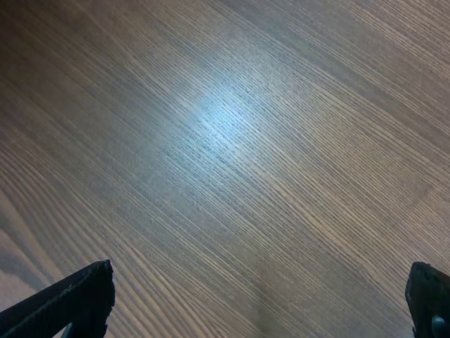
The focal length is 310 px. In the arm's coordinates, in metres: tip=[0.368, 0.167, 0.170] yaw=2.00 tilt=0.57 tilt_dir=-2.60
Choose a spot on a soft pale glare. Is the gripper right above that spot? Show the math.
Soft pale glare: at (225, 116)
Where the gripper would land: (274, 230)
Error right in the image ≈ -0.047 m
Error up in the image ≈ 0.105 m
Image right, in the arm's axes = (cos(yaw), sin(yaw)) = (cos(2.00), sin(2.00)) = (-0.416, 0.909)
Image up, in the arm's axes = (-sin(yaw), cos(yaw)) = (-0.909, -0.416)
Move = error right × image right + error up × image up = -0.047 × (-0.416, 0.909) + 0.105 × (-0.909, -0.416) = (-0.076, -0.086) m
Target = tip + move = (0.368, 0.167) + (-0.076, -0.086) = (0.292, 0.081) m
Length of the move = √((-0.076)² + (-0.086)²) = 0.115 m
Lined up (within 0.02 m)? 0.115 ≥ 0.02, so no
